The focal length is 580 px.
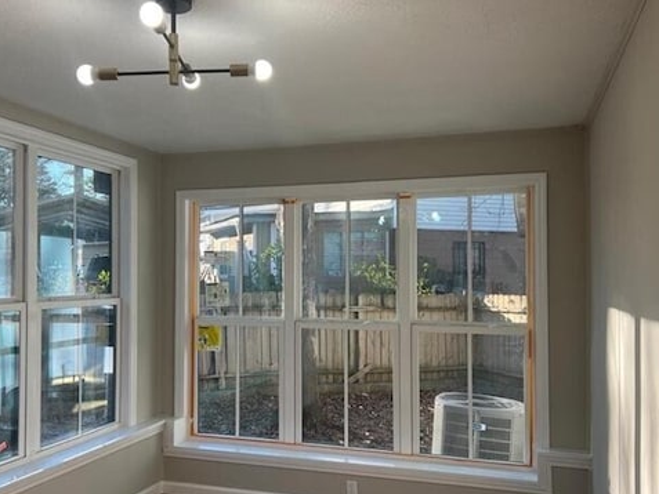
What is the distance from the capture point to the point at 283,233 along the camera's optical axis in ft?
13.5

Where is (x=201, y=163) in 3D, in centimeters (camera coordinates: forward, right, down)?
(423, -94, -61)

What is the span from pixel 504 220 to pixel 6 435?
3168 mm

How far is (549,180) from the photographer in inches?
141

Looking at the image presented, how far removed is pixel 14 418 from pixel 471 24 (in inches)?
116

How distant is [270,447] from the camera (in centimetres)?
403

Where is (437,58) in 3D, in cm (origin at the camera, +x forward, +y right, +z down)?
(246, 44, -78)

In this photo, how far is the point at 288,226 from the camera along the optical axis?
4102mm

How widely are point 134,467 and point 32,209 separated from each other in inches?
72.4

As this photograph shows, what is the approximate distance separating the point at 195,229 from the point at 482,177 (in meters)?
2.08

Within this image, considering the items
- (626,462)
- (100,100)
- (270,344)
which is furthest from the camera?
(270,344)

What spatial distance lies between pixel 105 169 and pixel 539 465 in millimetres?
3303

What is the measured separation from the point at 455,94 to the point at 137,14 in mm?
1590

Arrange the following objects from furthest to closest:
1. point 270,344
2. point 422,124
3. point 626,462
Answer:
point 270,344 → point 422,124 → point 626,462

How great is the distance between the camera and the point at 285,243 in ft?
13.5

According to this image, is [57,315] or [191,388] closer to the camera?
[57,315]

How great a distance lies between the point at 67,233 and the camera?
11.4 ft

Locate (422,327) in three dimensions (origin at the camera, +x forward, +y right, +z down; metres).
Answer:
(3.86, 0.60, 0.53)

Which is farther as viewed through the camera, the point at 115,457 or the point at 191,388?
the point at 191,388

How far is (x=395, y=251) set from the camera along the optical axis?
154 inches

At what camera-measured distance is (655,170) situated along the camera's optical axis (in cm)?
179

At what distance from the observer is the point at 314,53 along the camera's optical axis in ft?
7.77

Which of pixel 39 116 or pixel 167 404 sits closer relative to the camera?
pixel 39 116
